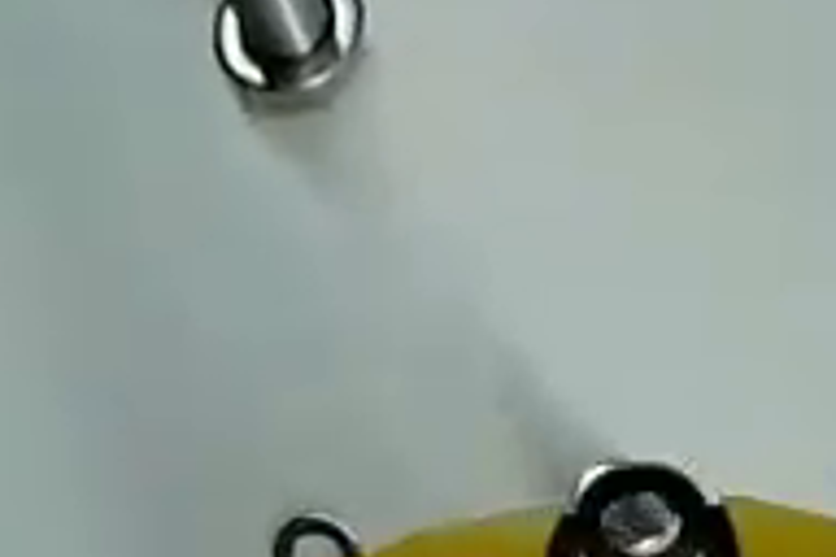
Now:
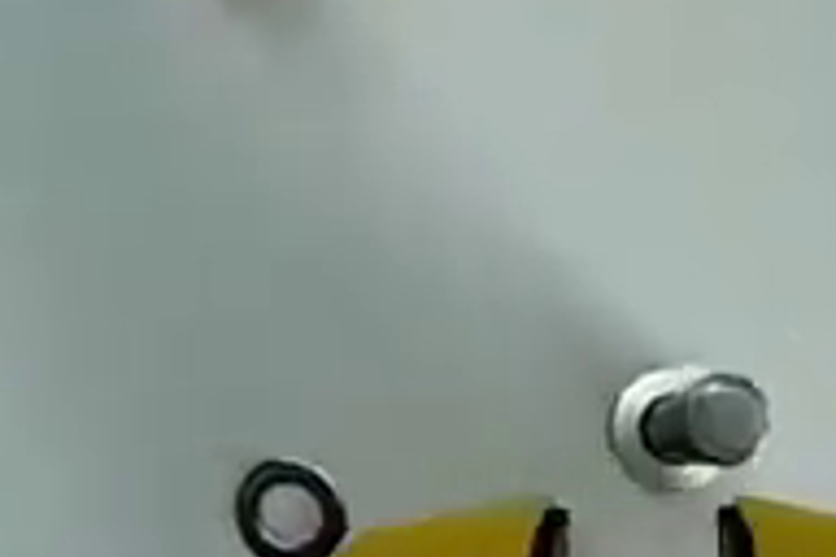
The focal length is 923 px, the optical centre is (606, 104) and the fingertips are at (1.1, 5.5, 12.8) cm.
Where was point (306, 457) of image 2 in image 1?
[332, 515]
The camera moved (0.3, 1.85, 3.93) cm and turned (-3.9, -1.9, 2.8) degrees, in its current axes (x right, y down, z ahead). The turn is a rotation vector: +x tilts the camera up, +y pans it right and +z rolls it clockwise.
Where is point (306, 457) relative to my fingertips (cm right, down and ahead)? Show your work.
Same point in image 1: (332, 515)
Lens distortion: large, but it has little effect on this depth
With the camera's turn undone = (332, 515) rotated by (3.9, 1.9, -2.8) degrees = (390, 450)
Shift in x = 390 - 306 = 84 px
Pixels from centre = 390 - 606 = -216 px
Depth = (focal length × move right - pixels from centre × move ahead) / shift = (923 × 0.3 - (-216) × 3.93) / 84 = (276.9 - (-848.88)) / 84 = 1125.78 / 84 = 13.4 cm
Right of the camera ≈ -4.8 cm
Down from the camera ≈ 5.7 cm
From the fingertips = (right, down, depth) - fingertips = (-4.8, 5.7, 13.4) - (1.1, 5.5, 12.8) = (-5.9, 0.2, 0.6) cm
Would closing now pinch that exact spot? no
